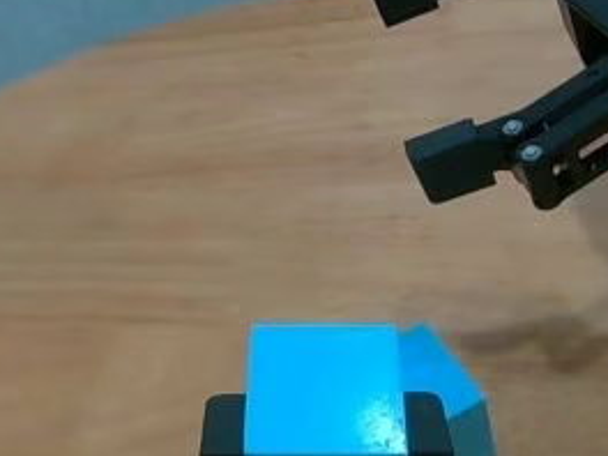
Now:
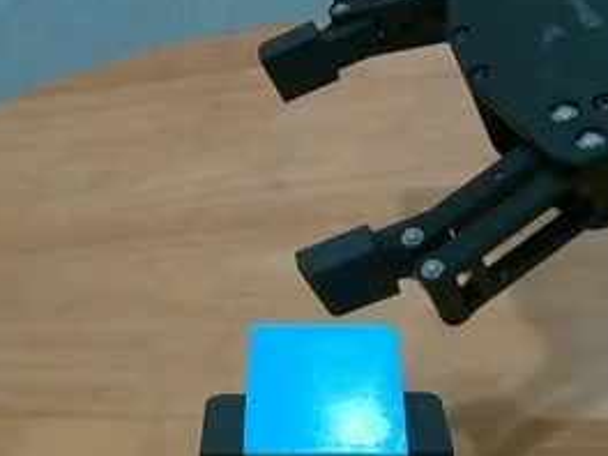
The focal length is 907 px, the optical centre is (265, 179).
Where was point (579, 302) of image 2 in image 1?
out of view
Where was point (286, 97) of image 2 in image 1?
[388, 23]
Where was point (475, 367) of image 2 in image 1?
[546, 288]
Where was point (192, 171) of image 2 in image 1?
[277, 113]
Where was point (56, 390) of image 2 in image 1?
[149, 299]
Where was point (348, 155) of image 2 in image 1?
[428, 102]
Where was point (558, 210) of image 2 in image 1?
out of view
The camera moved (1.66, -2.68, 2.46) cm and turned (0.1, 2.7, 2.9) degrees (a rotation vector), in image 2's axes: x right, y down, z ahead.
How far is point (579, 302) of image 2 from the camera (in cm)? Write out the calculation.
Same point in image 1: out of view, so can't triangulate
Estimated depth ~ 30.0 cm
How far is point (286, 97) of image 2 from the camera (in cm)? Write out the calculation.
Same point in image 1: (388, 23)
Lens distortion: small
With the camera's turn undone = (388, 23) rotated by (-0.1, -2.7, -2.9) degrees = (337, 20)
Disparity in y = 20 - 97 = -77 px
Pixels from centre = 20 - 179 = -159 px
Depth = (focal length * move down - pixels from centre * move ahead) / disparity = (907 * (-2.68) - (-159) * 2.46) / (-77) = (-2430.76 - (-391.14)) / (-77) = -2039.62 / (-77) = 26.5 cm
